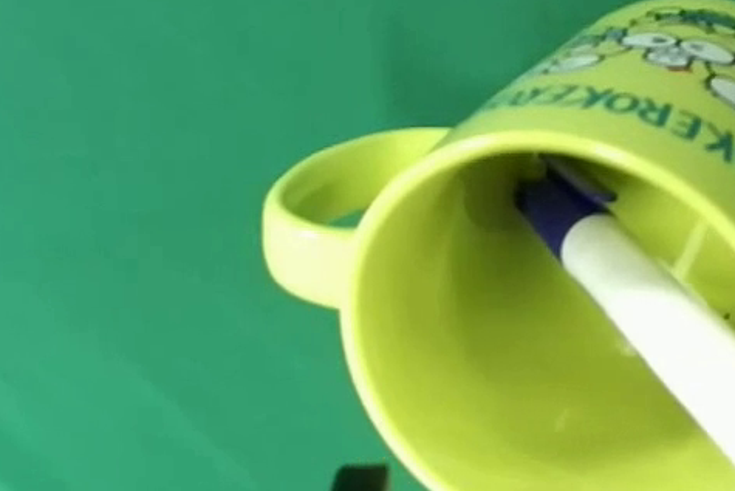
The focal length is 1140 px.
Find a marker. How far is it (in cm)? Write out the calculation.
Position in the image: (693, 357)
Endpoints: (653, 372), (712, 313)
Size in the image = sqrt((712 - 653)^2 + (372 - 313)^2) = 83 px
Actual size: about 1.4 cm
Distance from the camera = focal length * actual size / size in the image = 1140 * 1.4 / 83 = 19.2 cm
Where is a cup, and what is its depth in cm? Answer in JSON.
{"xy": [502, 372], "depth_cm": 25.0}
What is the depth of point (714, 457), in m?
0.222
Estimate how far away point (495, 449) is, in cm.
23.5
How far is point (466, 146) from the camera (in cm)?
18.5
